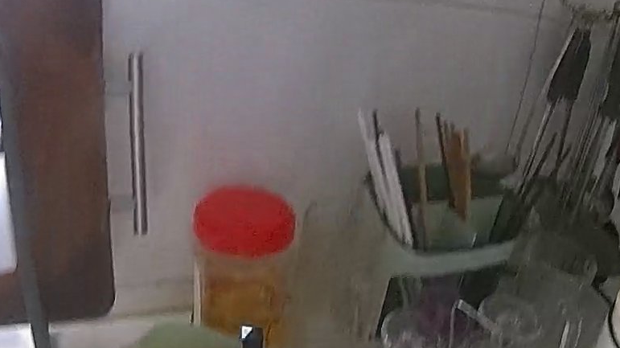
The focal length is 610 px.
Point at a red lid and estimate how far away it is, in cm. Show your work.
Location: (236, 222)
Endpoints: (194, 215), (294, 227)
Size in pixels = √((294 - 194)² + (227 - 215)²) = 101 px
Actual size ≈ 8.9 cm
Depth = focal length · actual size / size in pixels = 610 · 8.9 / 101 = 53.8 cm
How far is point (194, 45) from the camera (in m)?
0.497
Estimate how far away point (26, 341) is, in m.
0.572
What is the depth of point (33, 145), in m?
0.454
